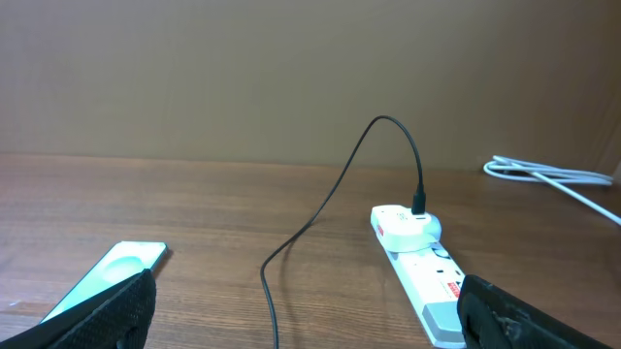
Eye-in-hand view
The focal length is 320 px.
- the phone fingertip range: 351 millimetres.
